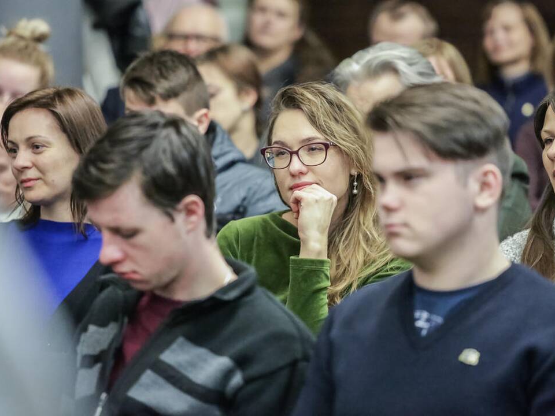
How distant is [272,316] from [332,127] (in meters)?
1.79

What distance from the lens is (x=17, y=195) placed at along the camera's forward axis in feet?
20.1

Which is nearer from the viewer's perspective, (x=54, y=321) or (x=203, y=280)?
(x=203, y=280)

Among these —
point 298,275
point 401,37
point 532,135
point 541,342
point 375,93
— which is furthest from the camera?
point 401,37

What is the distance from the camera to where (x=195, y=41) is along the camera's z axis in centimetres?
1070

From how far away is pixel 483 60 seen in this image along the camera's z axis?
1090 centimetres

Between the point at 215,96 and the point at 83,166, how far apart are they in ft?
16.9

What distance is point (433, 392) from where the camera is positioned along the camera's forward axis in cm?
344

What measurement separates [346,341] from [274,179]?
1960 millimetres

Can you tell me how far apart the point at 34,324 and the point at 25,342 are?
24.2 inches

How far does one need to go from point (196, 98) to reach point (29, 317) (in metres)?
2.93

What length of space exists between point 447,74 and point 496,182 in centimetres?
465

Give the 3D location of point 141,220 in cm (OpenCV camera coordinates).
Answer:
(-26, 2, 369)

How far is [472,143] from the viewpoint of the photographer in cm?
348

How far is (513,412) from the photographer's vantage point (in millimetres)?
3390

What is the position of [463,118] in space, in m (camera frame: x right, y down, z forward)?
(0.33, -0.16, 3.51)

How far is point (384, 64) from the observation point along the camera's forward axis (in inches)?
281

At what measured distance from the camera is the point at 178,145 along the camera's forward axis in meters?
3.74

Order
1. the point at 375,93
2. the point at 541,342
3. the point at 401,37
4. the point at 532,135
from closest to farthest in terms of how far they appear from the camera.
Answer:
1. the point at 541,342
2. the point at 375,93
3. the point at 532,135
4. the point at 401,37

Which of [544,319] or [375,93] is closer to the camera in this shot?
[544,319]

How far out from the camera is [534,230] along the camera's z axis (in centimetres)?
577

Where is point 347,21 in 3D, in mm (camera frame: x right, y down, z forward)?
(486, -1300, 13694)

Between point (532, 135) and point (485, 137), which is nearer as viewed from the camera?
point (485, 137)
